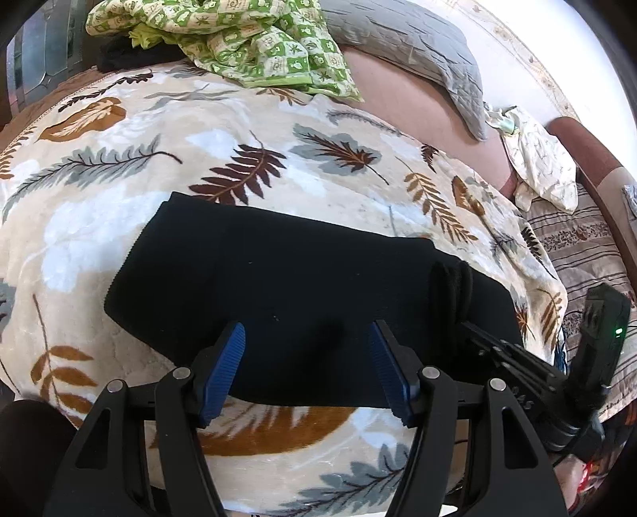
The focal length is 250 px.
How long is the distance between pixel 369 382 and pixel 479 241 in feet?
1.206

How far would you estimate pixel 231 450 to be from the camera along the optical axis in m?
0.110

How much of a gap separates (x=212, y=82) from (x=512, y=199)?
3.061 feet

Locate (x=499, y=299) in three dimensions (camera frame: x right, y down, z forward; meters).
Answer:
(0.220, 0.045, 0.213)

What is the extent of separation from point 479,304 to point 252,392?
21.4 cm

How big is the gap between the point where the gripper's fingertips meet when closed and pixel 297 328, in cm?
0.7

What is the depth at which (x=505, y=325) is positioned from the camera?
203 millimetres

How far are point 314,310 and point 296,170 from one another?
0.179m

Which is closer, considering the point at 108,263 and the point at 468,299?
the point at 108,263

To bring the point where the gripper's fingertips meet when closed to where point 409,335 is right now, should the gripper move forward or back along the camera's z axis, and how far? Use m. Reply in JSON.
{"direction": "forward", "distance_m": 0.032}

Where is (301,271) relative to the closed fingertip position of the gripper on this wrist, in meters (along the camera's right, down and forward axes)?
(-0.003, -0.028, 0.024)

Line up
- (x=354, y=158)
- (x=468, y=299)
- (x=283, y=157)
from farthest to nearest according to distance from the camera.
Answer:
(x=354, y=158)
(x=283, y=157)
(x=468, y=299)

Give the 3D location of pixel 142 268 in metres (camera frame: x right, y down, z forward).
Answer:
(-0.088, 0.005, 0.111)

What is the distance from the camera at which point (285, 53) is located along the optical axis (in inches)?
13.23

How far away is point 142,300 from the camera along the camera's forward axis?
104 mm

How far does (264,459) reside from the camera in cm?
11.3

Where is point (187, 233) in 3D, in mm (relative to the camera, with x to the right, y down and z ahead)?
(-72, -16, 136)

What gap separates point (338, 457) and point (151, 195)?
24.0 centimetres

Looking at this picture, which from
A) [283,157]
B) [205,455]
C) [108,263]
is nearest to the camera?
[205,455]

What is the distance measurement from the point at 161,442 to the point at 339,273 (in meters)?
0.141

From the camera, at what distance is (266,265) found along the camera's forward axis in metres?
0.149

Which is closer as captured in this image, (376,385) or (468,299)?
(376,385)

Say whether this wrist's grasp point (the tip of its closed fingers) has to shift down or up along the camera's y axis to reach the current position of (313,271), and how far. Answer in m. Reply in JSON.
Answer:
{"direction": "up", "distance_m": 0.027}

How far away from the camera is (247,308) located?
0.426ft

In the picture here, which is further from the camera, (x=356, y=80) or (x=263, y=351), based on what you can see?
(x=356, y=80)

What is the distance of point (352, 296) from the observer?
6.18 inches

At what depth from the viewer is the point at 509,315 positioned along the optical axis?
21.5cm
